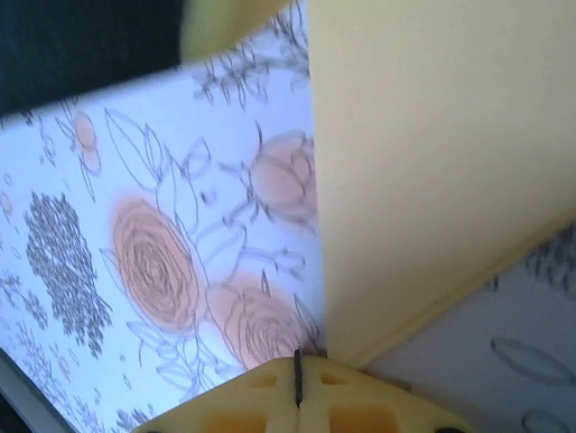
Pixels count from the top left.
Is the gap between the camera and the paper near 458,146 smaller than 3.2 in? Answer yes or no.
yes
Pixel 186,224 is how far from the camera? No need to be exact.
around 4 in
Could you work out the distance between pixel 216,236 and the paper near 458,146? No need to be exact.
around 2 in
